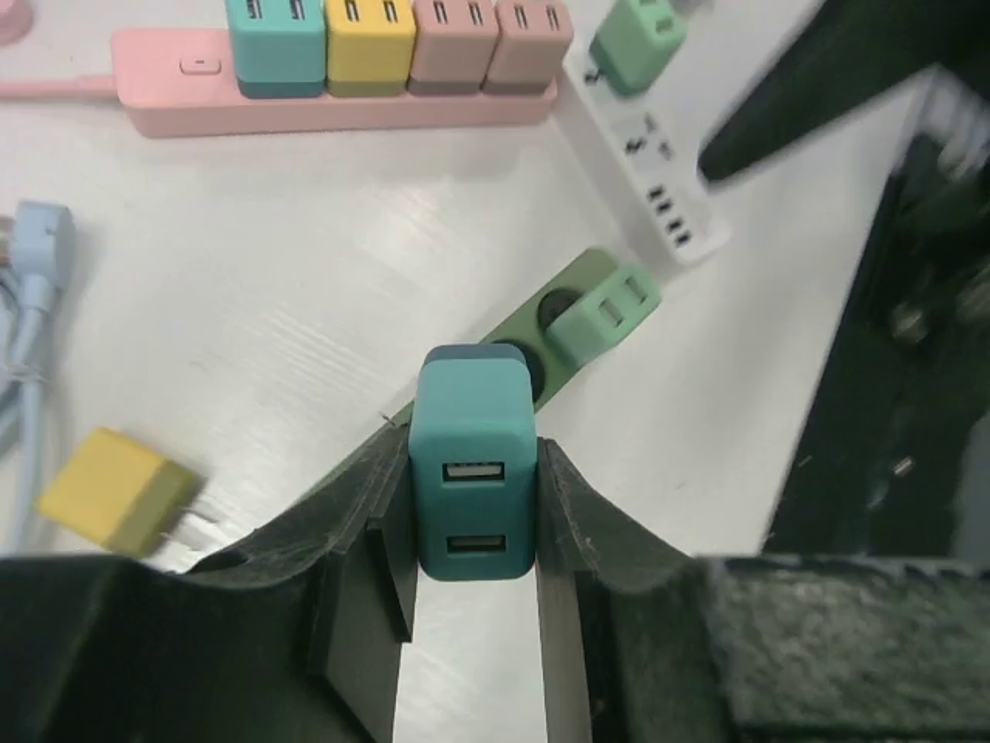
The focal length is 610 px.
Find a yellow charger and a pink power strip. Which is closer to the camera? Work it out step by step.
Yellow charger: pixel (116, 493), depth ≈ 24.4 cm
Pink power strip: pixel (333, 104), depth ≈ 31.6 cm
Depths: 24.4 < 31.6
Closer: yellow charger
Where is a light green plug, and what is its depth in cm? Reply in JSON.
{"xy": [604, 310], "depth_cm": 27.1}
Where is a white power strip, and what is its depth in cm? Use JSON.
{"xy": [648, 186], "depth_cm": 35.9}
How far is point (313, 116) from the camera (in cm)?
32.2
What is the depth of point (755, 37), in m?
0.463
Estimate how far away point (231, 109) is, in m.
0.301
